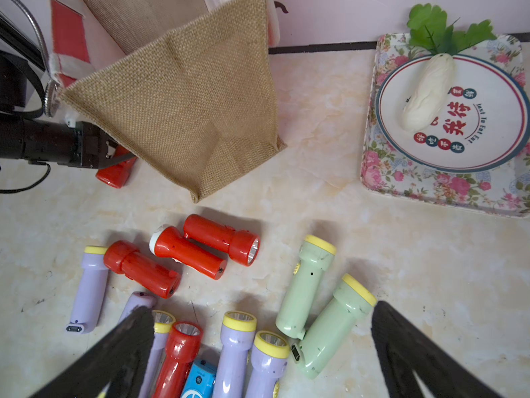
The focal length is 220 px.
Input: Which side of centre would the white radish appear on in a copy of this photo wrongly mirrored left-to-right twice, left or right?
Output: right
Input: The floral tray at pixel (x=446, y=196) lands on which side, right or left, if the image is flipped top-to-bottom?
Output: right
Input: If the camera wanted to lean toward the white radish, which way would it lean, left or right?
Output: right
